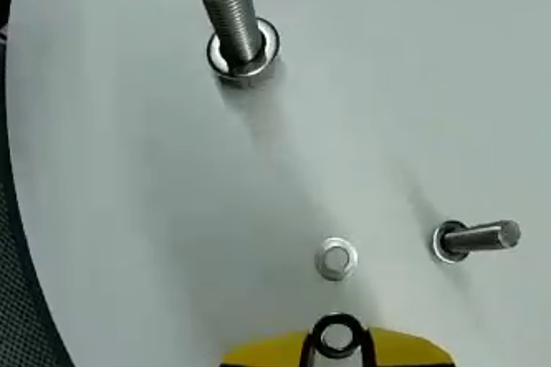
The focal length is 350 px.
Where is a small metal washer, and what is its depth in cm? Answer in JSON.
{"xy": [336, 257], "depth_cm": 15.7}
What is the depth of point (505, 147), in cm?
16.9
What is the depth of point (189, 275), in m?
0.15
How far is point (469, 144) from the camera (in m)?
0.17
